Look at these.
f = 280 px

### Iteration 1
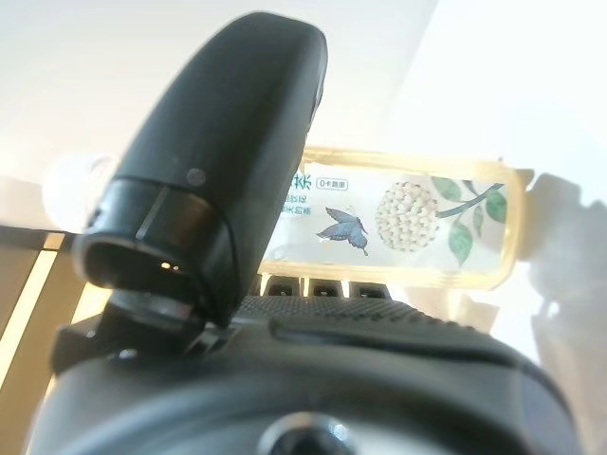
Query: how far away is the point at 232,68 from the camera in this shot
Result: 66mm
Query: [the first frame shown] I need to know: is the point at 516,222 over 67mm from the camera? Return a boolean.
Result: True

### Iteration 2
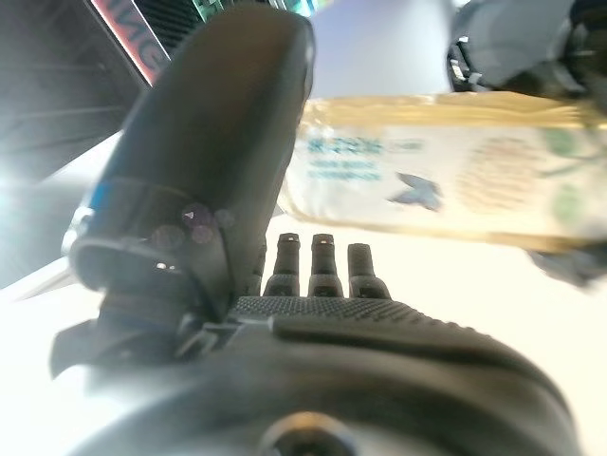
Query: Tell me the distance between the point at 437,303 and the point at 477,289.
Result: 40mm
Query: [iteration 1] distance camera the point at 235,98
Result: 63mm
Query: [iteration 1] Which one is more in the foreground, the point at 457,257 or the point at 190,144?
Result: The point at 190,144
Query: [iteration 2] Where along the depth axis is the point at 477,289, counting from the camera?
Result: 280mm
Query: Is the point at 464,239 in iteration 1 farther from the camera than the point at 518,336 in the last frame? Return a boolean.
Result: False
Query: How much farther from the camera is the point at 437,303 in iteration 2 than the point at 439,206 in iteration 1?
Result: 186mm
